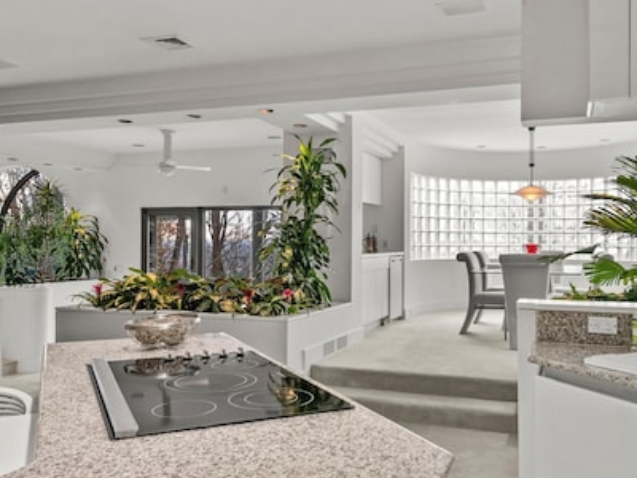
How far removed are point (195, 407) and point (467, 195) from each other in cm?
828

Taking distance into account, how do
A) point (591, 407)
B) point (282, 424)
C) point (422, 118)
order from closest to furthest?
point (282, 424) < point (591, 407) < point (422, 118)

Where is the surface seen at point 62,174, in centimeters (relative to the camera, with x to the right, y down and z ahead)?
(-414, -104, 1032)

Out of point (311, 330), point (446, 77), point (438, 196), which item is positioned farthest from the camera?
point (438, 196)

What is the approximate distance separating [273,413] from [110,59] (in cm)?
421

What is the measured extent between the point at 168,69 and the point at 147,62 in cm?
21

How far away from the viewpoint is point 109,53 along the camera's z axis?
15.5 feet

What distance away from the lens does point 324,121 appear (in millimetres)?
5886

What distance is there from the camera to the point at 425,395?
4.62m

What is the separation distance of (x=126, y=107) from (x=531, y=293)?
397cm

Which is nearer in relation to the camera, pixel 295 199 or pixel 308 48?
pixel 308 48

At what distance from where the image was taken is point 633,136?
25.6ft

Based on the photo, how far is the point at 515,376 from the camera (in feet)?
14.6

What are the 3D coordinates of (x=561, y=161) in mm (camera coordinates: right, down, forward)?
(3620, -1150, 8976)

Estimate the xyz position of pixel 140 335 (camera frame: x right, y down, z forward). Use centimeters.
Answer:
(-61, 33, 217)

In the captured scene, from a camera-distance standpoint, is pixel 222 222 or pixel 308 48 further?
pixel 222 222

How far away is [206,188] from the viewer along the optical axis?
31.0ft

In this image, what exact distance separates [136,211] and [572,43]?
8305 mm

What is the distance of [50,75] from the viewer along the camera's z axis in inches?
212

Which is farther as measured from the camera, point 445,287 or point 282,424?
point 445,287

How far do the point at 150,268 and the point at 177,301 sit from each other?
4643 millimetres

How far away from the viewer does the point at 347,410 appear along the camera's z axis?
4.64 feet

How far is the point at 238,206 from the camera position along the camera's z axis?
9.30 metres
